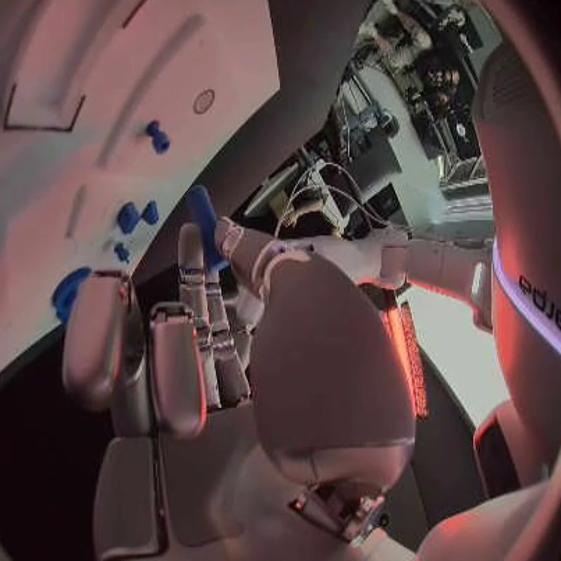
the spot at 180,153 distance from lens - 16.4 cm
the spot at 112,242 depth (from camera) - 16.4 cm
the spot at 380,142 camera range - 125.9 cm
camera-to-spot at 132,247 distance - 22.3 cm
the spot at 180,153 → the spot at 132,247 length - 14.6 cm
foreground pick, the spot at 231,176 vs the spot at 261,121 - The spot at 261,121
